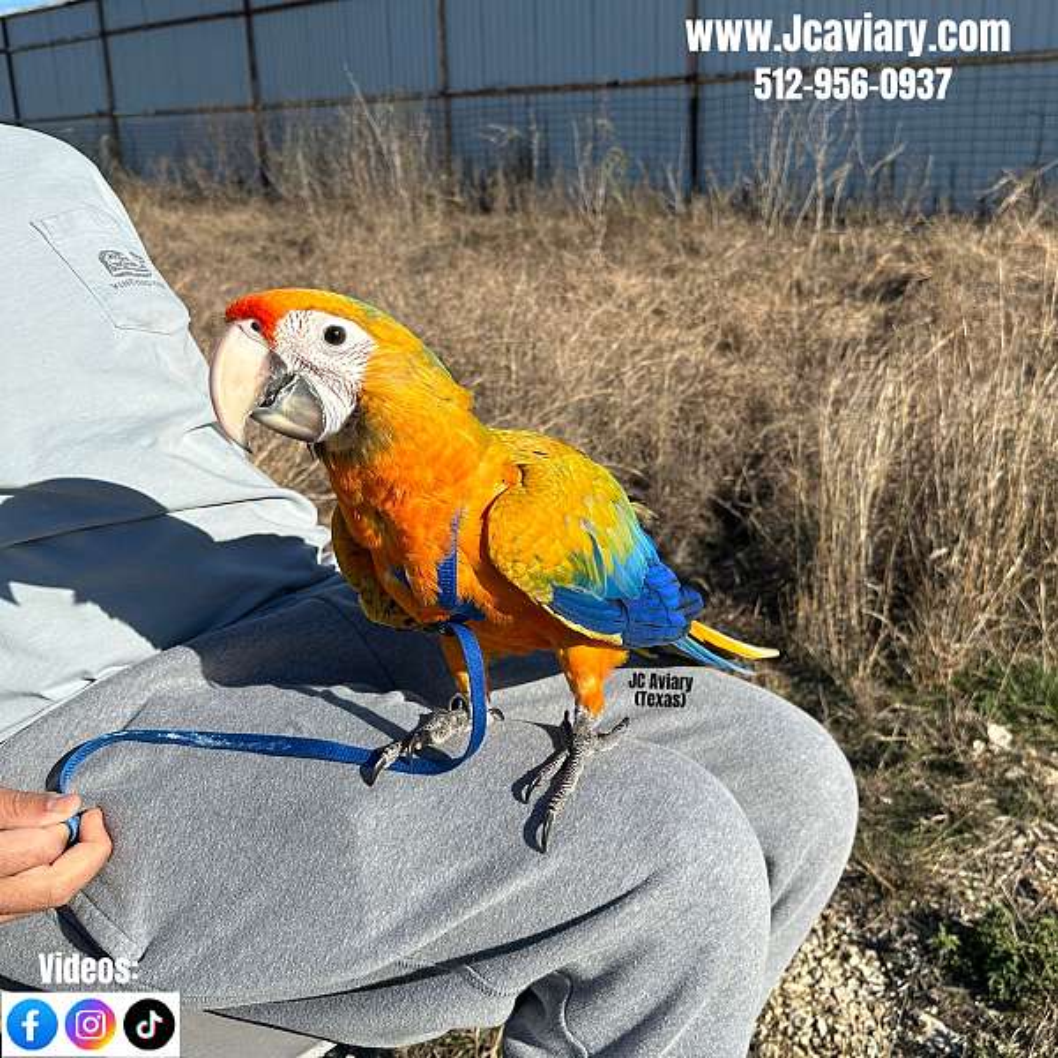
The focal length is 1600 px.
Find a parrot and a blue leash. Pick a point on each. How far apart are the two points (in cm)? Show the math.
Parrot: pixel (464, 501), depth ≈ 76.1 cm
Blue leash: pixel (325, 745), depth ≈ 78.0 cm
Offset in the image plane ≈ 13.7 cm
Depth offset = 78.0 - 76.1 = 1.9 cm
Total distance = sqrt(offset in the image plane^2 + depth offset^2) = sqrt(13.7^2 + 1.9^2) = 13.8 cm
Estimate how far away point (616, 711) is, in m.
0.873
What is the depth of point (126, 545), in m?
0.863
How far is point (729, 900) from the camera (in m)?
0.735
